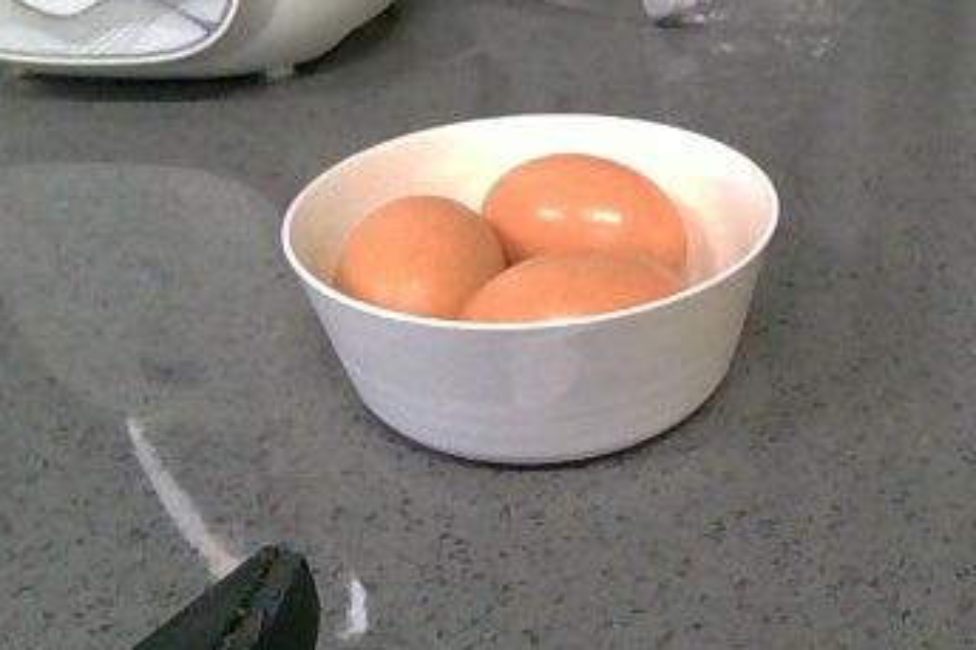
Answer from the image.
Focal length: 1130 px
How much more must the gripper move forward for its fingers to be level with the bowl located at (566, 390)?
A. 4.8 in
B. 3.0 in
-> A
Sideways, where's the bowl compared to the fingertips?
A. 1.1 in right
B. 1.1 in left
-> B
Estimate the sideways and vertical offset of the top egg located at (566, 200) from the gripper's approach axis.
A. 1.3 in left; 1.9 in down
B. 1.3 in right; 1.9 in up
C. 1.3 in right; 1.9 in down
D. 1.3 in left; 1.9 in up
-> A
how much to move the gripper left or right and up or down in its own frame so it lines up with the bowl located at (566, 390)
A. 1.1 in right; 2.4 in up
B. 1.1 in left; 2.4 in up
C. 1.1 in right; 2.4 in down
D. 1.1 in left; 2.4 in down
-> D
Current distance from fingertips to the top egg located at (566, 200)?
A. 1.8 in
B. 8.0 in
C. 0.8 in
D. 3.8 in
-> B
